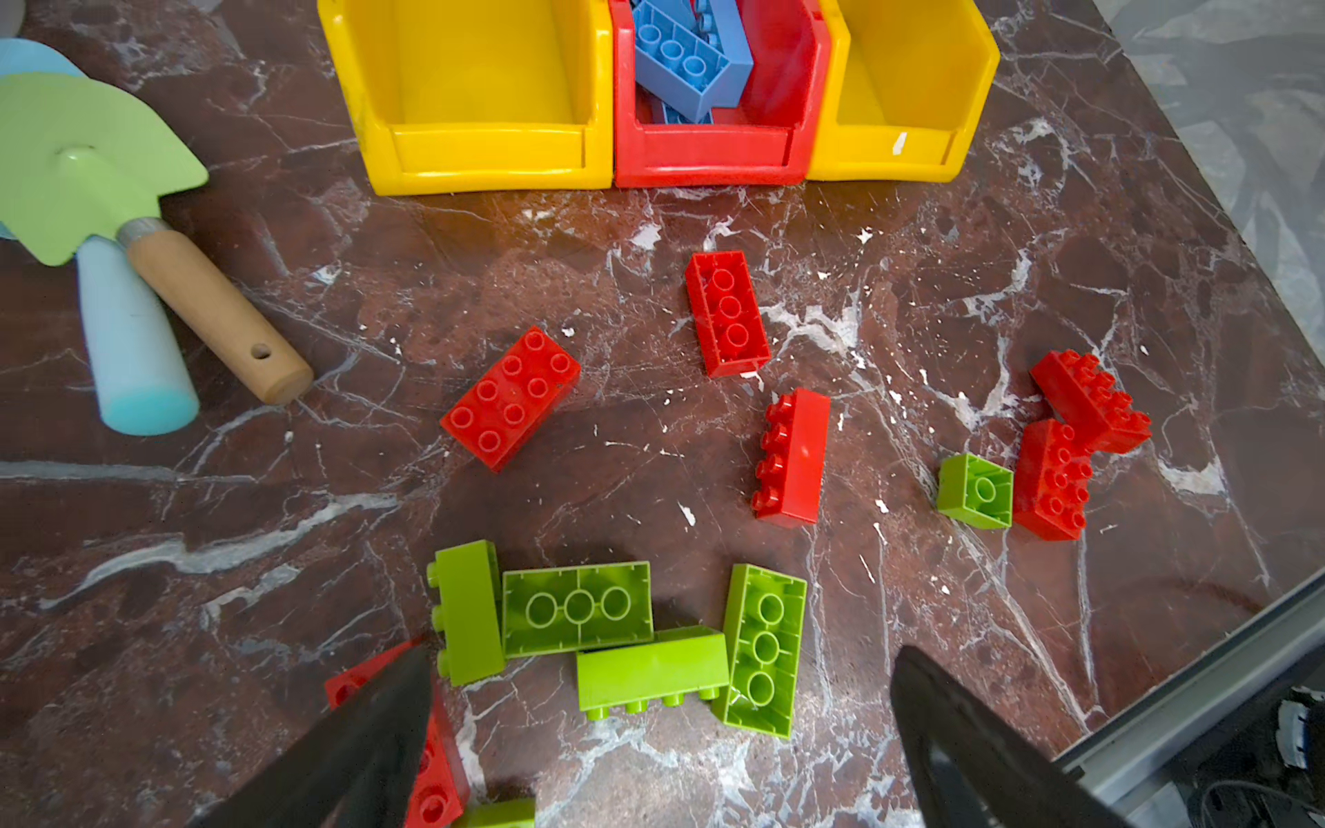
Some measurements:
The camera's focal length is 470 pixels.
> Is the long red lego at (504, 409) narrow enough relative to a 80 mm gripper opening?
Yes.
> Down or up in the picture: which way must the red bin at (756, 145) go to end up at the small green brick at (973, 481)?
down
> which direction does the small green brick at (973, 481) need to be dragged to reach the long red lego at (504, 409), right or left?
left
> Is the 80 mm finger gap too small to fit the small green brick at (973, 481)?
No.
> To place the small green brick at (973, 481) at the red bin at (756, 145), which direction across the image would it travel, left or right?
left
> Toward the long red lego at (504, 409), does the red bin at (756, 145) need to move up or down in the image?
down
